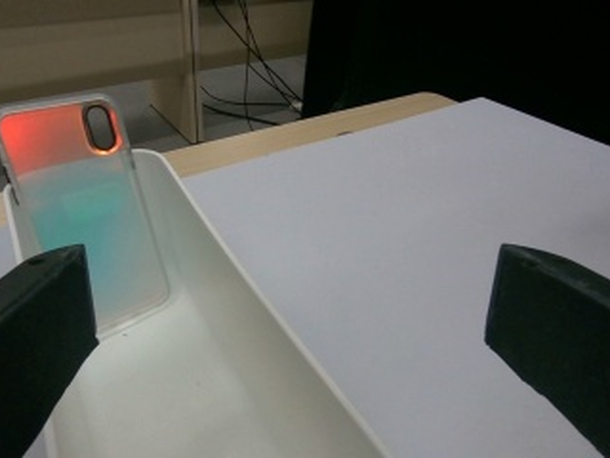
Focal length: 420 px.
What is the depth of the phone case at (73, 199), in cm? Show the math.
Actual span ≈ 15.1 cm
Opposite edges: (46, 102), (109, 328)
Span in the image = √((109 − 46)² + (328 − 102)²) = 235 px
Depth = focal length × actual span / span in the image = 420 × 15.1 / 235 = 27.0 cm
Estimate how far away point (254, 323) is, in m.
0.20
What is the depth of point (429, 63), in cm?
126.4
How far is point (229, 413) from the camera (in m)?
0.24
